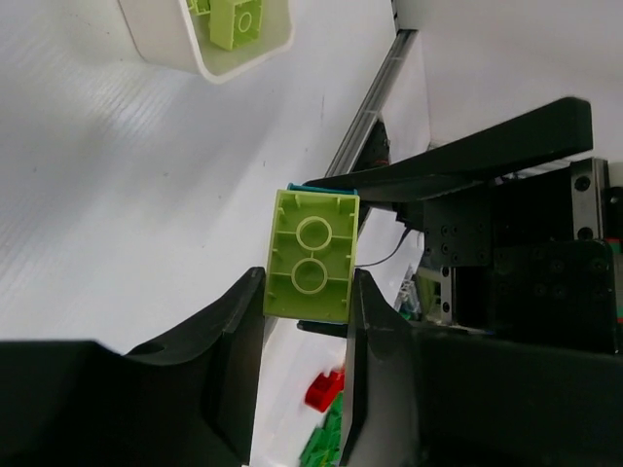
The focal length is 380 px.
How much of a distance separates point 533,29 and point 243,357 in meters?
0.664

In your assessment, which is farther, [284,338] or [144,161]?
[284,338]

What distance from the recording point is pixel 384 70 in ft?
1.915

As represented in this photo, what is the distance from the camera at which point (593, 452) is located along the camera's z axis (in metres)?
0.029

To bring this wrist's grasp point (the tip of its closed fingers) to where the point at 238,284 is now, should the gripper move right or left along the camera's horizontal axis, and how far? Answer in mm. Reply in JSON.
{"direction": "left", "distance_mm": 18}

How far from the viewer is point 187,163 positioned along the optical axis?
29.7 cm

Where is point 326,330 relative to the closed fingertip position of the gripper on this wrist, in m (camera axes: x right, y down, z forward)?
(0.013, 0.028, 0.033)

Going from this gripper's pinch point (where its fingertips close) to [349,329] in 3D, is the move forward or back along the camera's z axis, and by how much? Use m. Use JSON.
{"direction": "back", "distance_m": 0.062}

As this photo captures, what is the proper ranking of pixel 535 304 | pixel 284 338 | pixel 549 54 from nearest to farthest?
pixel 535 304, pixel 284 338, pixel 549 54

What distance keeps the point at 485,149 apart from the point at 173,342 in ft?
0.459

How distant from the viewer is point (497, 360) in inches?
1.31

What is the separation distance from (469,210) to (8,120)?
0.782ft

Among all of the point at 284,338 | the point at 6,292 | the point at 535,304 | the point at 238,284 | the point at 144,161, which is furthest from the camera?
the point at 284,338

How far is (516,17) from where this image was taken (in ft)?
1.814

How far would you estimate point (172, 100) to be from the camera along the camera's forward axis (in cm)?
27.1

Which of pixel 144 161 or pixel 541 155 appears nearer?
pixel 541 155

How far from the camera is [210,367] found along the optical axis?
74 millimetres

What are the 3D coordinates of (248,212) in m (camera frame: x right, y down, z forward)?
(-0.062, -0.024, 0.377)

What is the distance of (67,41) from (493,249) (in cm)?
24.7

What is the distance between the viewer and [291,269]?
0.466 ft

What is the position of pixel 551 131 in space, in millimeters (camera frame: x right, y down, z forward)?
(89, -39, 140)

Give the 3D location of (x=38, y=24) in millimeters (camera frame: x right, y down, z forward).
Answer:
(-139, -108, 193)

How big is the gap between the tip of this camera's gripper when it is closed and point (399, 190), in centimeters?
7.2

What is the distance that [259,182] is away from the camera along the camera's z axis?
14.93 inches

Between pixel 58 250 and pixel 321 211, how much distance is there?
177 mm

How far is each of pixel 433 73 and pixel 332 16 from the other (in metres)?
0.349

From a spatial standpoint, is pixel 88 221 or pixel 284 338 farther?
pixel 284 338
